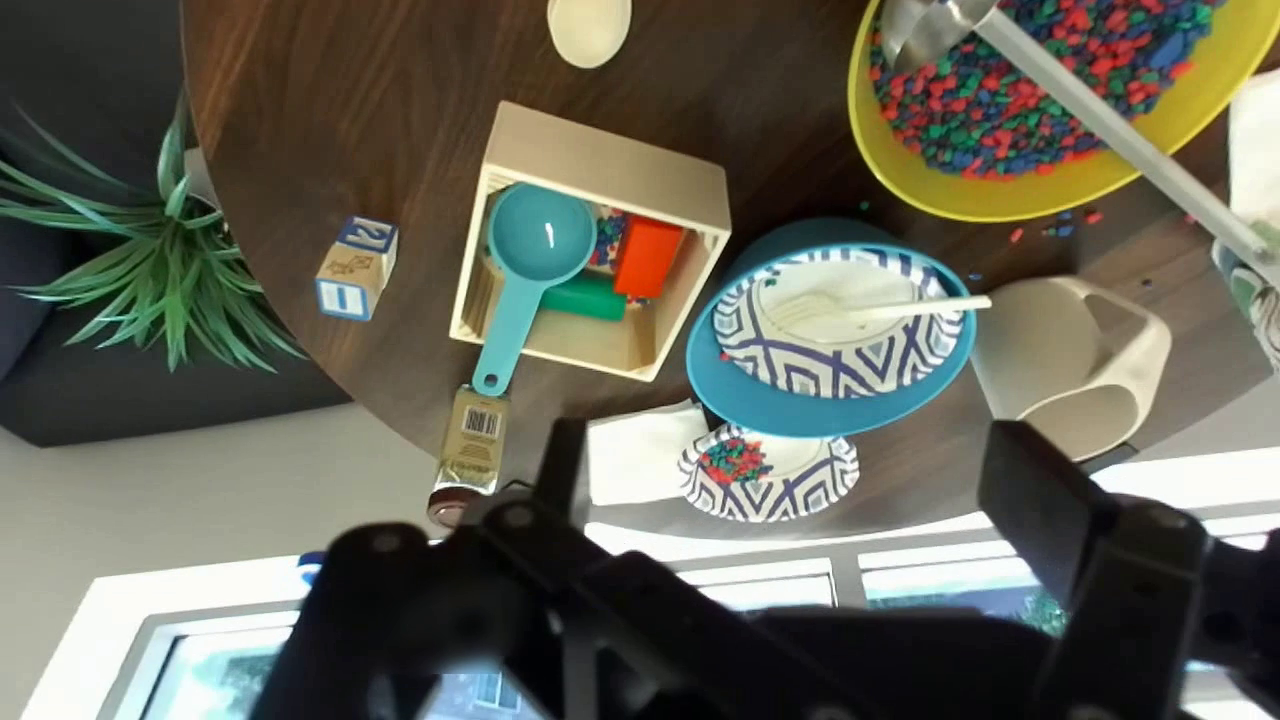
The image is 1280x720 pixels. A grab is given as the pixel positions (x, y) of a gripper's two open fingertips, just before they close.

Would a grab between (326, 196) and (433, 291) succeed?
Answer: No

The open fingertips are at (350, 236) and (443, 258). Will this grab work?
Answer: No

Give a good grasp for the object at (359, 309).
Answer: [[313, 256], [405, 275]]

